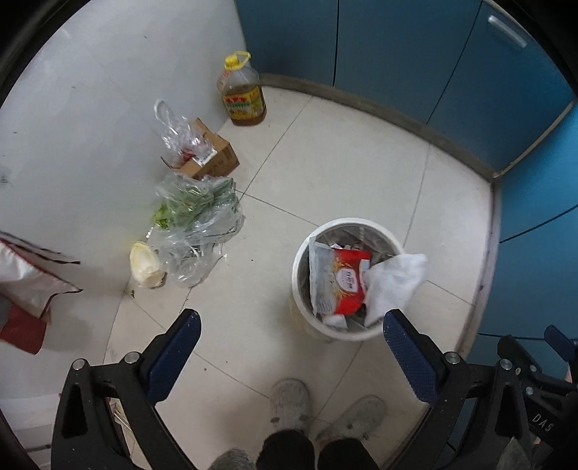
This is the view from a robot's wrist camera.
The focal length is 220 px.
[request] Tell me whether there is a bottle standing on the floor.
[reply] Yes, there is.
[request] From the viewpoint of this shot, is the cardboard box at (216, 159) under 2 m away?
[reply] yes
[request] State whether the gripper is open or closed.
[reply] The gripper is open.
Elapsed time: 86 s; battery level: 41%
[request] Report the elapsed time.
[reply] 86 s
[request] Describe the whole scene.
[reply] The view looks down at a pale tiled floor beside blue cabinets, with a round white bin holding crumpled wrappers and other waste. To the left are a bottle of yellowish liquid, a small cardboard box and clear plastic bags, one with something green inside. Dark gripper fingers and a person's feet appear near the bottom.
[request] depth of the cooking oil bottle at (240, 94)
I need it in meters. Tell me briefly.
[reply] About 0.680 m from the camera.
